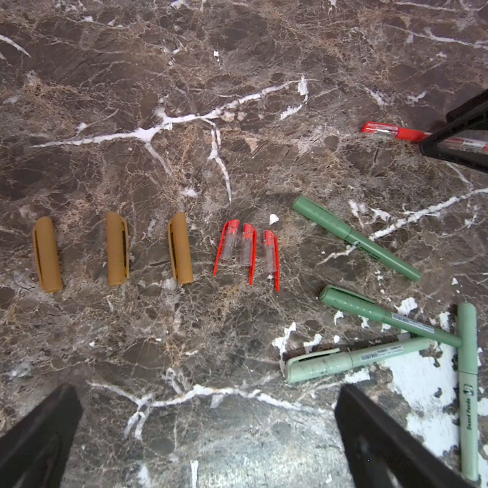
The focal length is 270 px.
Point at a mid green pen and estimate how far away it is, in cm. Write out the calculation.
Position in the image: (303, 205)
Opposite edges: (295, 200), (421, 277)
Size in pixels = √((421 - 295)² + (277 - 200)²) = 148 px
Real size ≈ 13.8 cm
Distance = focal length × real size / size in pixels = 270 × 13.8 / 148 = 25.2 cm
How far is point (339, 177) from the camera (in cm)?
27.7
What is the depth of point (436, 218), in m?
0.28
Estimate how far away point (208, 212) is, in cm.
25.5
